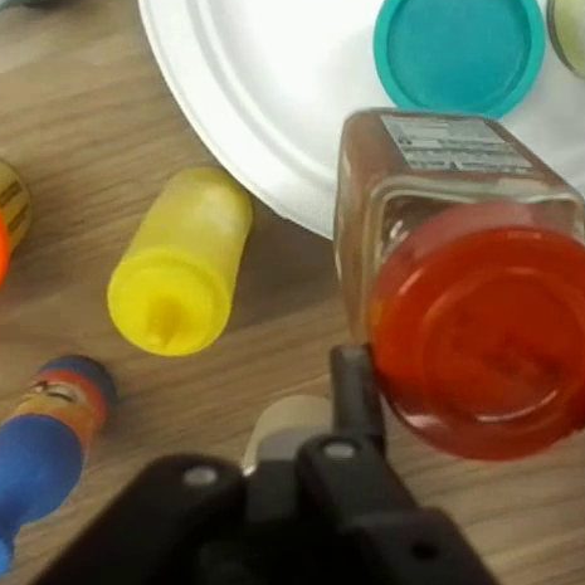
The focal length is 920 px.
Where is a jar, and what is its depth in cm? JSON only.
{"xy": [487, 307], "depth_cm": 14.9}
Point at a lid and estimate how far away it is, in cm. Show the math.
Location: (458, 37)
Edge pixels: (377, 24), (543, 43)
Size in the image = sqrt((543 - 377)**2 + (43 - 24)**2) = 167 px
Actual size ~ 4.9 cm
Depth = focal length * actual size / size in the image = 920 * 4.9 / 167 = 27.0 cm
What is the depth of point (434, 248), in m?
0.151
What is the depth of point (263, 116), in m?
0.322
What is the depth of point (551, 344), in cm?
15.1
